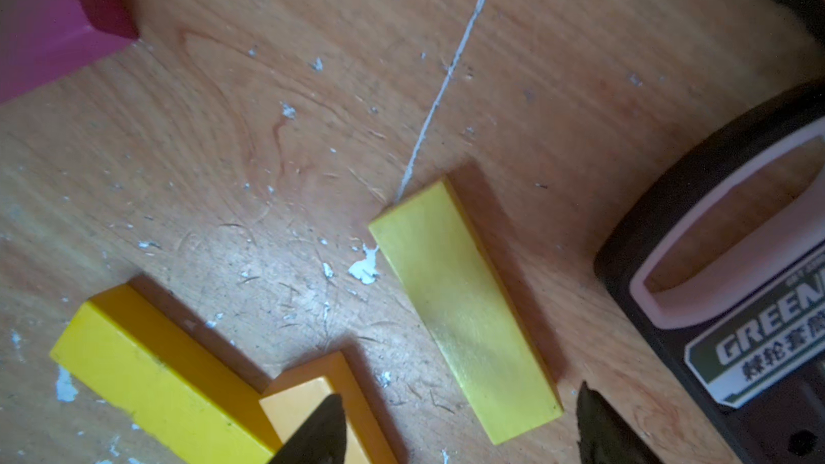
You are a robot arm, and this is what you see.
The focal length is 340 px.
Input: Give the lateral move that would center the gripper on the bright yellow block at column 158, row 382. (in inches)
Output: Left: 4.5 in.
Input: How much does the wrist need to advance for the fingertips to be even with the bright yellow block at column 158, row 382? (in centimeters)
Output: 2.5 cm.
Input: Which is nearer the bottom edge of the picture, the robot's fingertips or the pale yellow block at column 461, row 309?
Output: The robot's fingertips.
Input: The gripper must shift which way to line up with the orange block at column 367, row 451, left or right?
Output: Left.
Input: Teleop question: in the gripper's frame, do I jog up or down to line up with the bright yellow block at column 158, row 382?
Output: Down.
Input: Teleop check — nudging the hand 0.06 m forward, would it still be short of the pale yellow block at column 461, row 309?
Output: Nope.
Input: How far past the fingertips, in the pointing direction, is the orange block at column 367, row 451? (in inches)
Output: 0.6 in.
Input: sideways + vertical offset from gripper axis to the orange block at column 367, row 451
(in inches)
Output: Left: 1.4 in; down: 1.6 in.
